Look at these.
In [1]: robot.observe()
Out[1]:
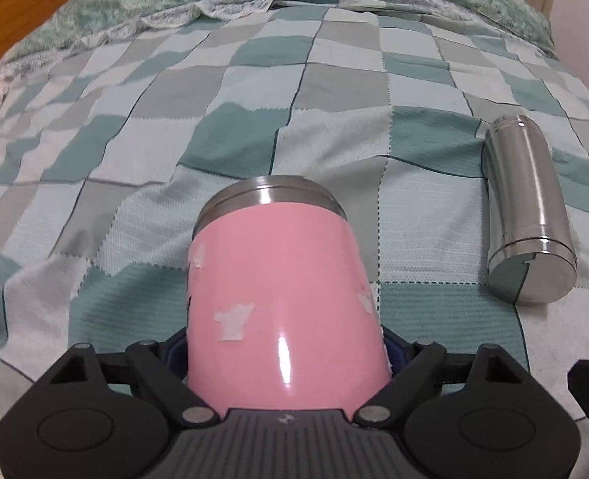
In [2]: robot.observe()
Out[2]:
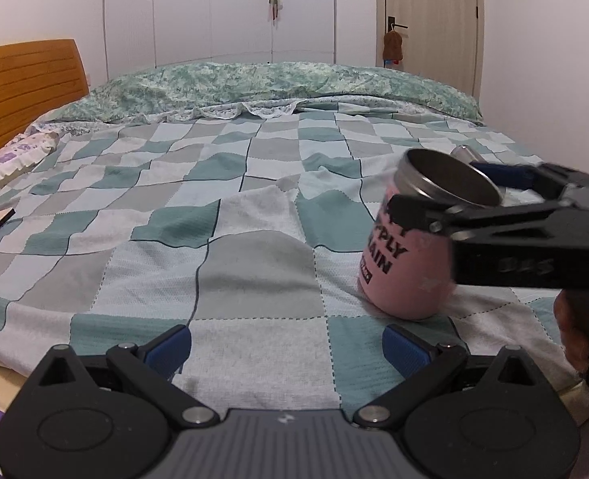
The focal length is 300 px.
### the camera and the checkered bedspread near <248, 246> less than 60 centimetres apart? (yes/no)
Yes.

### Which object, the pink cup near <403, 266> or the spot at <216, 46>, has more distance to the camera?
The spot at <216, 46>.

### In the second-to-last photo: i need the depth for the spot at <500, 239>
15.2 centimetres.

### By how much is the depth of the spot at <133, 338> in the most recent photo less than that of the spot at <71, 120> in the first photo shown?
14.1 centimetres.

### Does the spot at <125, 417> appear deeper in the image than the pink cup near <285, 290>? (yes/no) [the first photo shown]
No.

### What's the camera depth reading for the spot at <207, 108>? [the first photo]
28.9 centimetres.

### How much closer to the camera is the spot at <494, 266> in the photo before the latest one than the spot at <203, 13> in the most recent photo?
145.1 centimetres.

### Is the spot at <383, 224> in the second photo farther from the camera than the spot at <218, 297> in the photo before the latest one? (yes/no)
Yes.

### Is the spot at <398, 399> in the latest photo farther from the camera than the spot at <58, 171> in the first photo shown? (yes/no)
No.

